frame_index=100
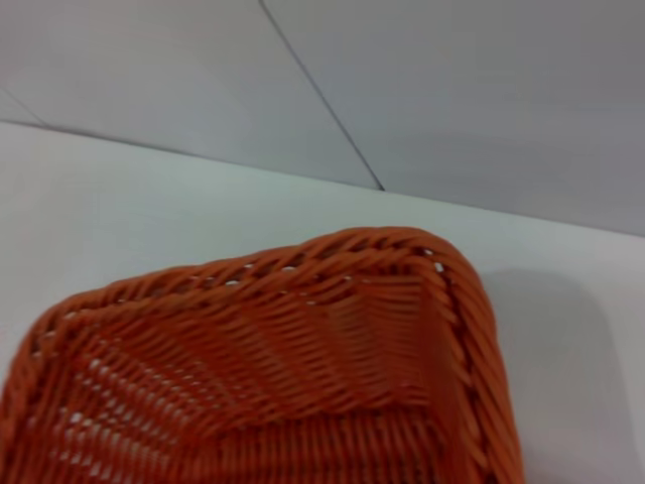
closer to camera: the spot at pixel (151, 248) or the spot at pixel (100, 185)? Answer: The spot at pixel (151, 248).
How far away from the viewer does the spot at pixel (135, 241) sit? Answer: About 17.2 inches.
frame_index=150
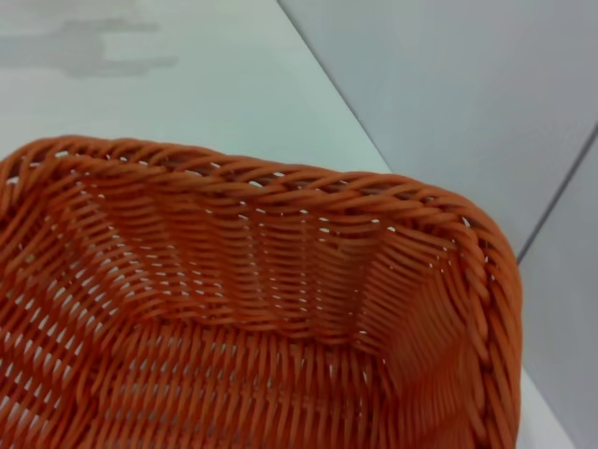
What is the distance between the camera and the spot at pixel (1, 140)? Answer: About 15.8 inches.
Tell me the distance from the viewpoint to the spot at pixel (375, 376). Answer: About 12.8 inches.
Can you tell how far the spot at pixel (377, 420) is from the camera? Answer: About 12.1 inches.
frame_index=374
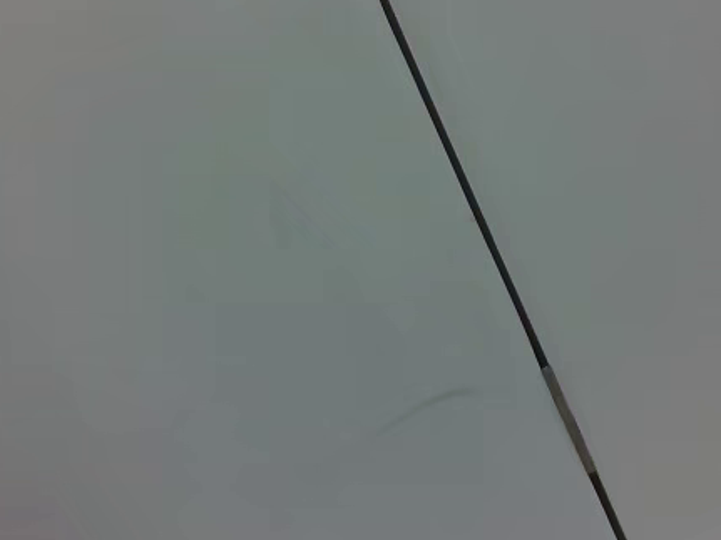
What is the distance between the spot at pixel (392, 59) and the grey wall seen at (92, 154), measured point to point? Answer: About 5.0 inches.
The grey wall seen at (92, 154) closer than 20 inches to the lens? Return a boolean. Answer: True
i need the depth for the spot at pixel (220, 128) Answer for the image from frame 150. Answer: About 17.5 inches.
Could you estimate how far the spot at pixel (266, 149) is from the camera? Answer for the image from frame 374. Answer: About 16.2 inches.
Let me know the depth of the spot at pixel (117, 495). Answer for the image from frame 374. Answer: About 16.2 inches.
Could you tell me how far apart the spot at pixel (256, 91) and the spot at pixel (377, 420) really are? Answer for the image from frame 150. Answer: About 11.4 inches.
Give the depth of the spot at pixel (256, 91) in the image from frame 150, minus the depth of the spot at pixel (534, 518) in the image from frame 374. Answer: 3.1 inches.
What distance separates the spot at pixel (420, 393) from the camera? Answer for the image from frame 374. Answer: About 15.9 inches.
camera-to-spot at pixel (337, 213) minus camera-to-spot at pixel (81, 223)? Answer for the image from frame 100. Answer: About -3.9 inches.
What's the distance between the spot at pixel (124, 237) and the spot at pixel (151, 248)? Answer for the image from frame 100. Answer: About 1.3 inches.
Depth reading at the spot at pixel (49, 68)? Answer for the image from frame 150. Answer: About 18.1 inches.
